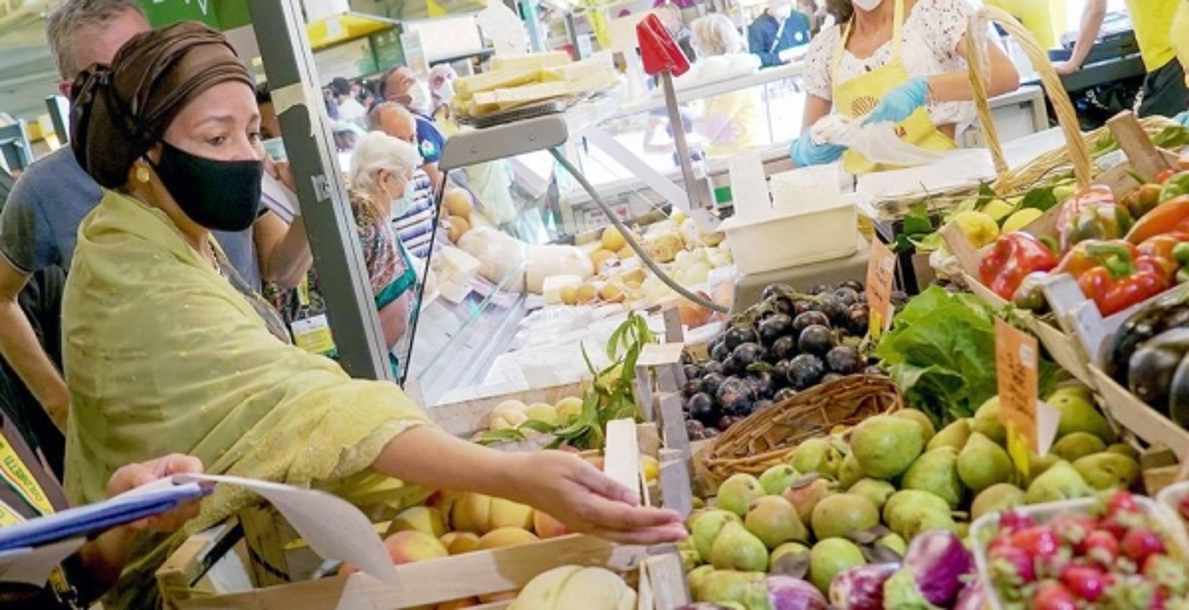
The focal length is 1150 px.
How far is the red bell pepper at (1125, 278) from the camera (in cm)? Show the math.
Endpoints: (1076, 279), (1174, 279)
True span ≈ 15.0 cm
Apparent span = 1174 − 1076 = 98 px
Distance from the camera = focal length × true span / apparent span = 1150 × 15.0 / 98 = 176.0 cm
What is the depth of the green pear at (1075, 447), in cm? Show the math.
Endpoints: (1052, 453), (1100, 437)
True span ≈ 7.2 cm
Apparent span = √((1100 − 1052)² + (453 − 437)²) = 51 px
Distance from the camera = focal length × true span / apparent span = 1150 × 7.2 / 51 = 162.4 cm
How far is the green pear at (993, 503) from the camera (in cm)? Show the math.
Endpoints: (970, 511), (1025, 493)
True span ≈ 8.2 cm
Apparent span = √((1025 − 970)² + (511 − 493)²) = 58 px
Distance from the camera = focal length × true span / apparent span = 1150 × 8.2 / 58 = 162.6 cm
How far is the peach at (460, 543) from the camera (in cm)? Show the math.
Endpoints: (445, 545), (479, 537)
True span ≈ 5.7 cm
Apparent span = √((479 − 445)² + (545 − 537)²) = 35 px
Distance from the camera = focal length × true span / apparent span = 1150 × 5.7 / 35 = 187.3 cm
